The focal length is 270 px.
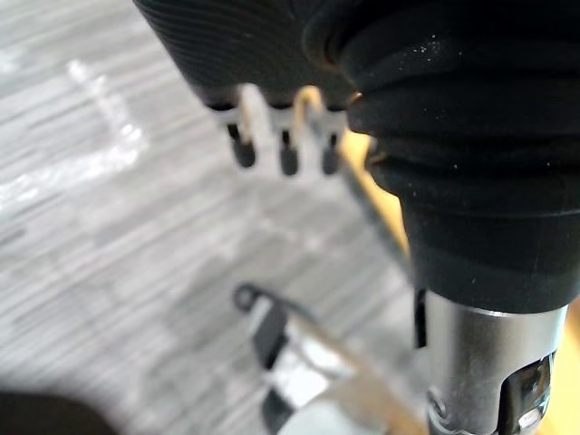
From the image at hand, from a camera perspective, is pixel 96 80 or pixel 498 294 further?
pixel 96 80

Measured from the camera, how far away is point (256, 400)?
0.508m

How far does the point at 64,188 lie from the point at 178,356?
391mm

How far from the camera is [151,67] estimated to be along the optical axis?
0.610 meters

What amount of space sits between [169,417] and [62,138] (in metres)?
0.571

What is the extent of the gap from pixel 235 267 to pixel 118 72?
496 mm

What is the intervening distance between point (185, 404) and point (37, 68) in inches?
29.03

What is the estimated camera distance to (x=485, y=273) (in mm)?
63

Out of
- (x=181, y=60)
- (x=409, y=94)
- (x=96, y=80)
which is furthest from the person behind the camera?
(x=96, y=80)

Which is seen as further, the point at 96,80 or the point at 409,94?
the point at 96,80

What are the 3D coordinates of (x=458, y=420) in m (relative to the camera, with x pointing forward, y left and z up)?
(0.102, -0.059, -0.072)

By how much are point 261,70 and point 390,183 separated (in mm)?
57

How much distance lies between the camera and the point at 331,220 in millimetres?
612

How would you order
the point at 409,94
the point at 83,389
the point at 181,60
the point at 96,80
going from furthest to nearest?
the point at 96,80 > the point at 83,389 > the point at 181,60 > the point at 409,94

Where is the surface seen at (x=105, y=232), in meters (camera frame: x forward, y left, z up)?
(0.528, 0.371, -0.013)

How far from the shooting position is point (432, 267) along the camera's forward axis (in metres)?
0.072

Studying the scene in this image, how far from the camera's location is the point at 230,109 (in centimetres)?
11.6

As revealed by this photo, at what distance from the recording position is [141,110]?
23.11 inches

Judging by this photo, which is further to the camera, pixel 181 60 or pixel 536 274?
pixel 181 60

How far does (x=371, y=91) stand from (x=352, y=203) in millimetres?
575

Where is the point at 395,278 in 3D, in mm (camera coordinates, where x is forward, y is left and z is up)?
(610, -217, -118)

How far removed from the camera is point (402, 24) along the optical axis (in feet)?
0.165

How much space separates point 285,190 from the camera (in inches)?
23.93
